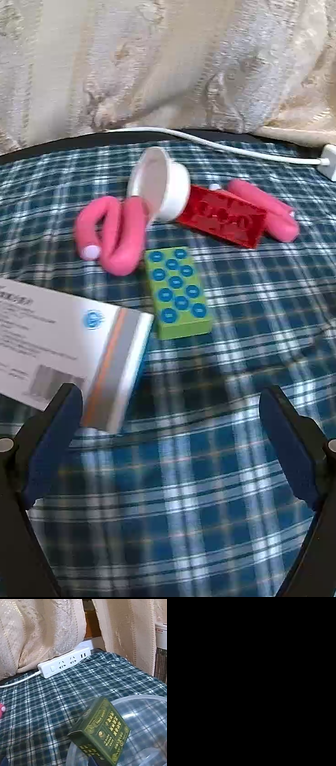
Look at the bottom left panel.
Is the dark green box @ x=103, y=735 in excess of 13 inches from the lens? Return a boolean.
false

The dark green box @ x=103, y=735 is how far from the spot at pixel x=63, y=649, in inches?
approximately 12.6 inches

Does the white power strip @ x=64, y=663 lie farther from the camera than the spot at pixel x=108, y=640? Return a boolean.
false

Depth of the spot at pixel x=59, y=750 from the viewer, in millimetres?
approximately 189 millimetres

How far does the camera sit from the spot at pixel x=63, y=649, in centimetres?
approximately 41.5 centimetres

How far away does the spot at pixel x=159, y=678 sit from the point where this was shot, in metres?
approximately 0.592 metres

